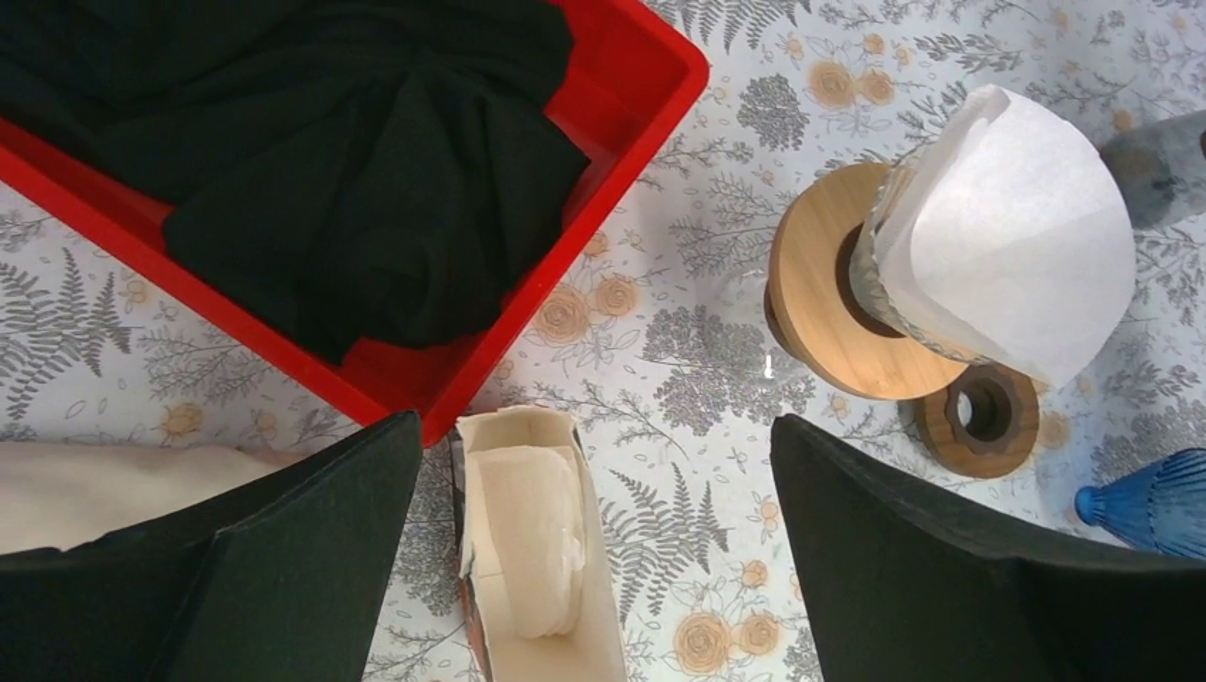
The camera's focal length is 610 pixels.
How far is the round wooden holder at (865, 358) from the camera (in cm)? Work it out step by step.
Physical span ≈ 10.9 cm
Edge pixels: (807, 189), (888, 398)
Span in pixels = √((888 - 807)² + (398 - 189)²) = 224 px
Distance from the camera = focal length × physical span / span in pixels = 610 × 10.9 / 224 = 29.7 cm
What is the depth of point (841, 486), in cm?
10.6
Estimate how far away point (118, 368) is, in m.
0.352
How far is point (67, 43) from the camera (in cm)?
31.9
